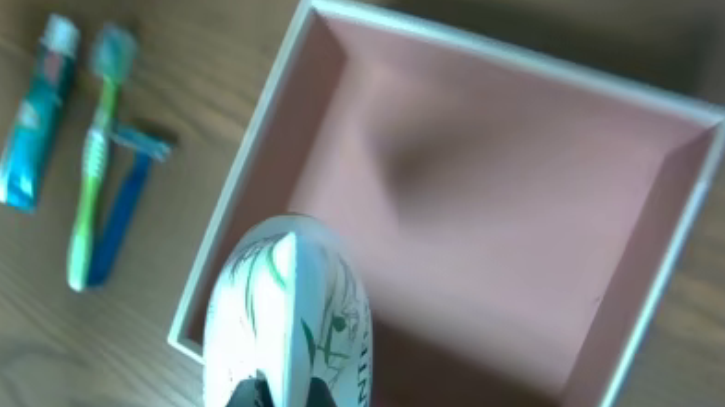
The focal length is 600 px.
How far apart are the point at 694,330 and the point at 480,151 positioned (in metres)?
0.143

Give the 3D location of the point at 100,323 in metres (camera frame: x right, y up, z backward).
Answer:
(-0.187, -0.086, -0.405)

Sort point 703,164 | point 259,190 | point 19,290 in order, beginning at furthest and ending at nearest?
point 19,290
point 259,190
point 703,164

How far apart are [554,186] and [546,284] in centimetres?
5.5

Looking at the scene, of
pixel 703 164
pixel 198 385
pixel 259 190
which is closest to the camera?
pixel 703 164

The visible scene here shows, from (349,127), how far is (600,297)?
172mm

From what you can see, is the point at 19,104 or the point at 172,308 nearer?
the point at 172,308

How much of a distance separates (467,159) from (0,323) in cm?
36.1

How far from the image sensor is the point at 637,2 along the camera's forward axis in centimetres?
35.5

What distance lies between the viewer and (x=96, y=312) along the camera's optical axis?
40.6cm

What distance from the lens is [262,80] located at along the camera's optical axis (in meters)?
0.395

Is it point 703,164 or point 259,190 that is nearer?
point 703,164

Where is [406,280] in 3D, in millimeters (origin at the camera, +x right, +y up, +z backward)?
(25, -46, -365)

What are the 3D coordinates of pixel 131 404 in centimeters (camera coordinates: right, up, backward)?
(-16.0, -14.0, -39.5)

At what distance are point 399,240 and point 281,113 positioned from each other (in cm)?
11.0

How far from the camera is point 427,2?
0.378 meters

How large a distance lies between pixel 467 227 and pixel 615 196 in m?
0.079

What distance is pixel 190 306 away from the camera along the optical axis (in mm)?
294

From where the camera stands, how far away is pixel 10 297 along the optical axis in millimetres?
422

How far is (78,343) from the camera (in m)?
0.407

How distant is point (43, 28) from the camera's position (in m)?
0.436

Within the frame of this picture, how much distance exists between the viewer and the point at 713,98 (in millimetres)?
344

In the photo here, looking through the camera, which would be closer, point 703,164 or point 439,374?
point 703,164
